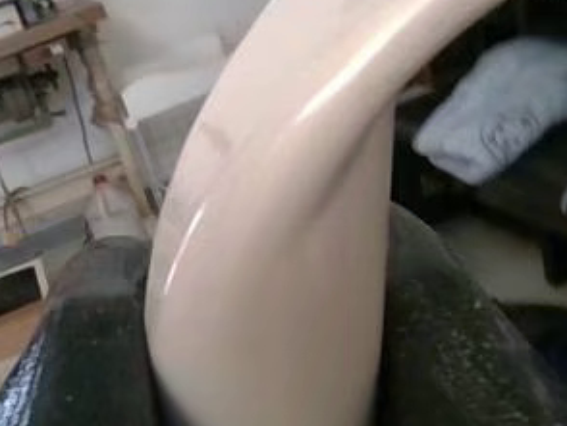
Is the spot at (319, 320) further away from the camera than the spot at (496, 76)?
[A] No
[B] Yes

A

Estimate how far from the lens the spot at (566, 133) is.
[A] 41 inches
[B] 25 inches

A

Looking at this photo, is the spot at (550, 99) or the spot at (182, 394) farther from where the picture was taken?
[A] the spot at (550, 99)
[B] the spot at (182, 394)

A

